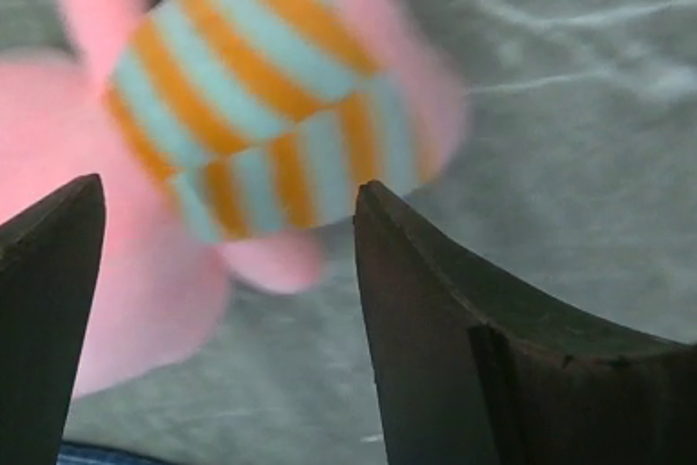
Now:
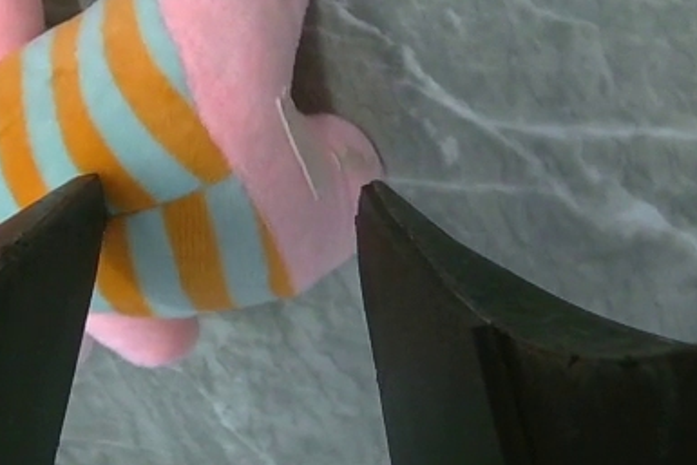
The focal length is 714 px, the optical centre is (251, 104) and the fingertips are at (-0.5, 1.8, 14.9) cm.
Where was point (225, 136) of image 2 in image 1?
[374, 39]
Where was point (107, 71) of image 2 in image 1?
[258, 5]
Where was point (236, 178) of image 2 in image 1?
[388, 72]
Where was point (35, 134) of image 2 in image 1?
[196, 75]
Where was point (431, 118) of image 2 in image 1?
[491, 28]
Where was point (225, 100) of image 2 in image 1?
[366, 9]
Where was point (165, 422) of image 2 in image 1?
[282, 378]
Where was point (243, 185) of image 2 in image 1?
[394, 77]
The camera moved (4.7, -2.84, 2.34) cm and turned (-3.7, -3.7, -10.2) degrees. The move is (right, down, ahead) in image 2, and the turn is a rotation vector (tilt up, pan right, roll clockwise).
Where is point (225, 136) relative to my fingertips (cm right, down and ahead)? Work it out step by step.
In image 1: (374, 39)
Lens distortion: small
Corrected for the turn = (374, 39) rotated by (3.7, 3.7, 10.2) degrees = (437, 19)
Parallax in x = 437 - 225 = 212 px
Pixels from centre = 437 - 251 = 186 px
Depth = (focal length * move right - pixels from centre * move ahead) / parallax = (714 * 4.7 - 186 * 2.34) / 212 = (3355.8 - 435.24) / 212 = 2920.56 / 212 = 13.8 cm
Right of the camera = (x - centre x) * depth / focal length = (225 - 251) * 13.8 / 714 = -0.5 cm
Down from the camera = (y - centre y) * depth / focal length = (136 - 104) * 13.8 / 714 = 0.6 cm
Offset = (right, down, depth) - fingertips = (-0.5, 0.6, 13.8) - (-0.5, 1.8, 14.9) = (0.0, -1.2, -1.1) cm
Between the fingers? maybe
